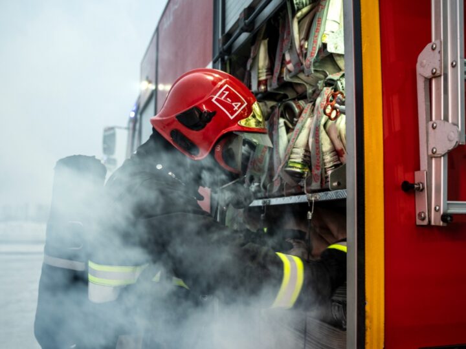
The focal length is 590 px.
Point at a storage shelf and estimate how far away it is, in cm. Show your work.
Pixel: (301, 198)
Edge pixels: (249, 205), (345, 193)
Size in the image = sqrt((345 - 249)**2 + (205 - 193)**2) = 97 px
Actual size ~ 29.3 cm
Distance = focal length * actual size / size in the image = 590 * 29.3 / 97 = 178.2 cm
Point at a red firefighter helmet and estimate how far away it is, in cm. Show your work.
Pixel: (208, 112)
Edge pixels: (151, 117), (259, 107)
Size in the image = sqrt((259 - 151)**2 + (117 - 107)**2) = 108 px
Actual size ~ 33.0 cm
Distance = focal length * actual size / size in the image = 590 * 33.0 / 108 = 180.3 cm
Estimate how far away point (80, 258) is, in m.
1.717
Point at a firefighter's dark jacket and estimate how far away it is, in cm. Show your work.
Pixel: (195, 234)
Edge pixels: (106, 189), (327, 298)
Size in the image = sqrt((327 - 106)**2 + (298 - 189)**2) = 246 px
Actual size ~ 62.3 cm
Distance = focal length * actual size / size in the image = 590 * 62.3 / 246 = 149.4 cm
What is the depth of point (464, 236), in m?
1.343
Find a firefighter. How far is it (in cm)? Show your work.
Pixel: (186, 231)
Edge pixels: (174, 346), (213, 70)
Size in the image = sqrt((213 - 174)**2 + (346 - 70)**2) = 279 px
Actual size ~ 74.0 cm
Distance = focal length * actual size / size in the image = 590 * 74.0 / 279 = 156.5 cm
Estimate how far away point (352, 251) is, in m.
1.315
